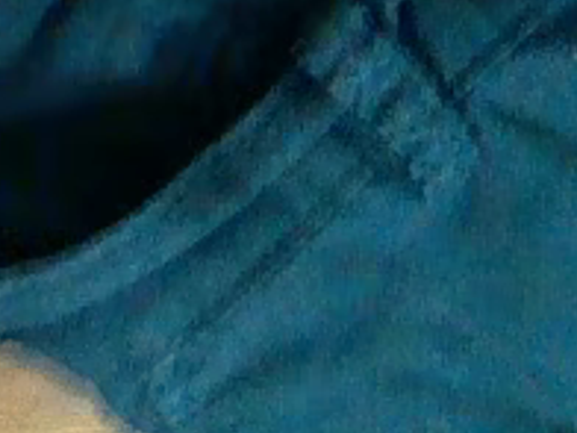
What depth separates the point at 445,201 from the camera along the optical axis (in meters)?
0.175

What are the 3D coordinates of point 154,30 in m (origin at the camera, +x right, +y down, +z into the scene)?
(-0.022, -0.031, 0.156)

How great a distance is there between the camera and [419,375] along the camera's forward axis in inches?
7.48

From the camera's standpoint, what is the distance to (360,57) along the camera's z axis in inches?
6.18

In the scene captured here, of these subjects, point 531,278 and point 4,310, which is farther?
point 531,278

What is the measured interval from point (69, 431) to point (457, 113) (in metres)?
0.090

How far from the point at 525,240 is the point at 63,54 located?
0.093 meters

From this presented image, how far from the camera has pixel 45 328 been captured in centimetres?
15.6

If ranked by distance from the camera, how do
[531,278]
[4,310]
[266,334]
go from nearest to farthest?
1. [4,310]
2. [266,334]
3. [531,278]

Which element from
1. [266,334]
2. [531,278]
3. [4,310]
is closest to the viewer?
[4,310]

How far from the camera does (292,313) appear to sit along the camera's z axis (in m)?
0.172

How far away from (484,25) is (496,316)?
0.057m

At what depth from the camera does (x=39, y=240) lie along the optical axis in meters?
0.157

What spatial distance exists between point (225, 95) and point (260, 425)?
0.063 metres

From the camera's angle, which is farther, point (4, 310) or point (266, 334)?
point (266, 334)

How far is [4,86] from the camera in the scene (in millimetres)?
150

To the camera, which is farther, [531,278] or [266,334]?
[531,278]

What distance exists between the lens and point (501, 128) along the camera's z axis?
179 millimetres

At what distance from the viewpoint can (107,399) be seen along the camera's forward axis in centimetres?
17.1

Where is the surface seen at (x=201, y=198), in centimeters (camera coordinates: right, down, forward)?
(-1.4, -0.3, 15.1)

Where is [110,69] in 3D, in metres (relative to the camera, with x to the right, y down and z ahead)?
(-0.030, -0.024, 0.156)
